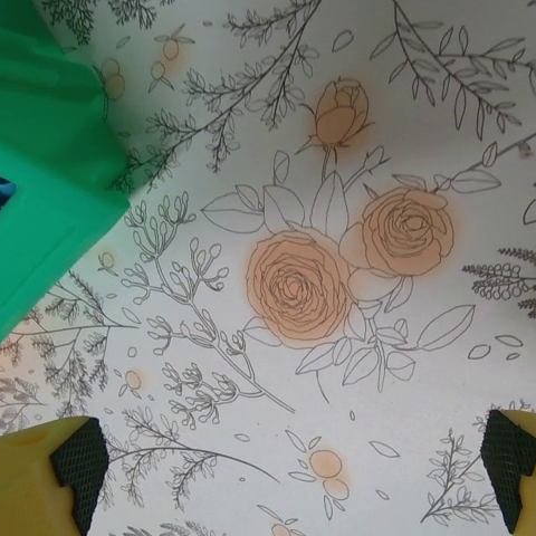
Prompt: How far is the fingertip position from the green container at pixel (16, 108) in meters?
Response: 0.123

